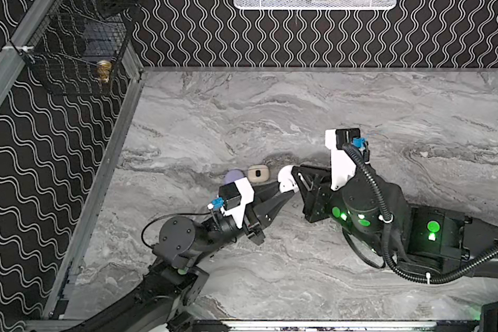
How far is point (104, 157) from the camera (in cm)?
108.5
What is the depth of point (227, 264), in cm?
86.4
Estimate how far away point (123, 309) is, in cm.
53.7
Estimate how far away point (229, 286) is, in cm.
83.2
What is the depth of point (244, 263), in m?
0.864
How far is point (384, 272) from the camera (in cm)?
85.2
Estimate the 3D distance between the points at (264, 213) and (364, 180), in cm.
22.4
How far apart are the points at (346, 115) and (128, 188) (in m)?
0.606
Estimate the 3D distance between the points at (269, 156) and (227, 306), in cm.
36.9
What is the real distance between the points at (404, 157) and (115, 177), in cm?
75.2
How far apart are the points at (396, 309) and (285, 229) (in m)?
0.288
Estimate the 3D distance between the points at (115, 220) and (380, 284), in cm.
62.4
